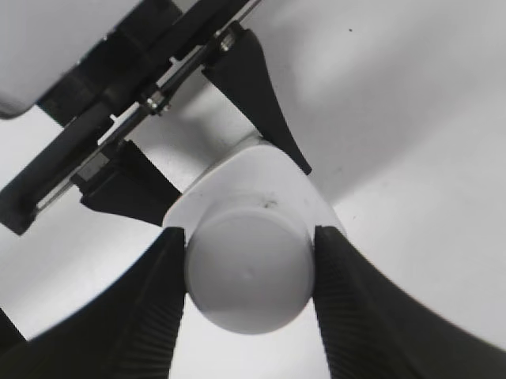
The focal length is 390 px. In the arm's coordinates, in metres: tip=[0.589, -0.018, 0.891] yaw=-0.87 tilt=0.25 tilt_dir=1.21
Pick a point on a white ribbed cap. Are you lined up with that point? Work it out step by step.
White ribbed cap: at (247, 271)
Going straight down, the gripper lands at: (251, 256)
Gap right in the picture ≈ 0.001 m
Gap up in the picture ≈ 0.002 m
Picture right, in the arm's axes = (cos(yaw), sin(yaw)) = (cos(-0.87), sin(-0.87)) = (0.645, -0.764)
Picture up, in the arm's axes = (-sin(yaw), cos(yaw)) = (0.764, 0.645)
Move = gap right × picture right + gap up × picture up = 0.001 × (0.645, -0.764) + 0.002 × (0.764, 0.645) = (0.002, 0.001) m
New position = tip + move = (0.589, -0.018) + (0.002, 0.001) = (0.591, -0.017) m
Distance to move = √(0.002² + 0.001²) = 0.002 m
Lined up (within 0.02 m)? 0.002 < 0.02, so yes
